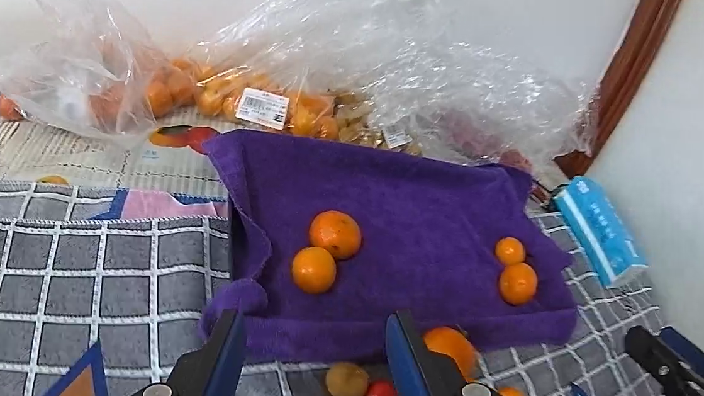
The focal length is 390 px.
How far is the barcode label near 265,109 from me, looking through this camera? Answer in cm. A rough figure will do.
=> 41cm.
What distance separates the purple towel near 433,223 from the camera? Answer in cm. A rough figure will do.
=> 39cm.
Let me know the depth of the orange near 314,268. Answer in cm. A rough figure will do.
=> 27cm.
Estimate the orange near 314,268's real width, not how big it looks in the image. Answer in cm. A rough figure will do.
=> 3cm.
